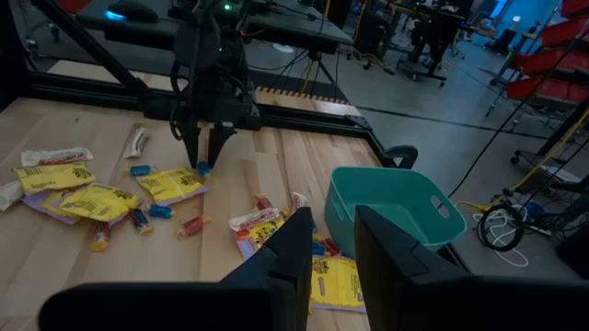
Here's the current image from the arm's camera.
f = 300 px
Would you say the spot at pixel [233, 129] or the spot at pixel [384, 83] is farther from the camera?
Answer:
spot at pixel [384, 83]
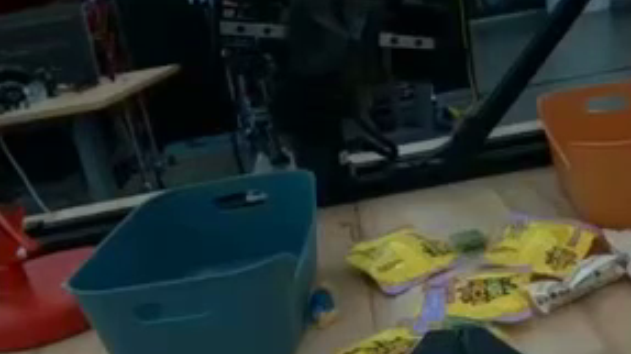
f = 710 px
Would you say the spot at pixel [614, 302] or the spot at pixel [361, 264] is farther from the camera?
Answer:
spot at pixel [361, 264]
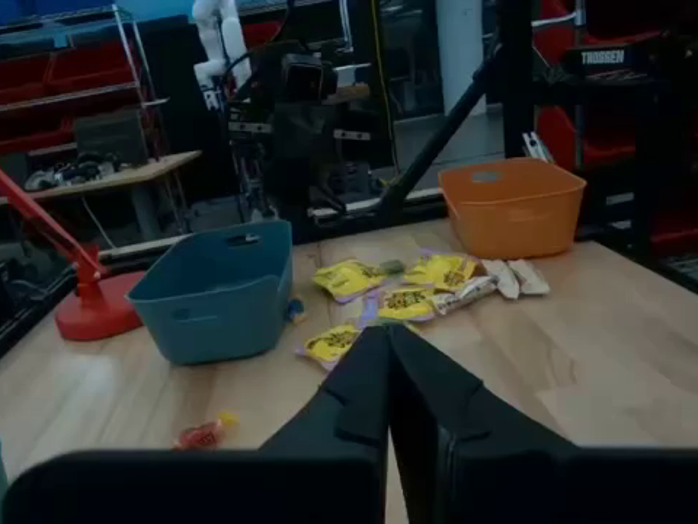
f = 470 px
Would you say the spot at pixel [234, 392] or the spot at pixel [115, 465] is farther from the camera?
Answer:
spot at pixel [234, 392]
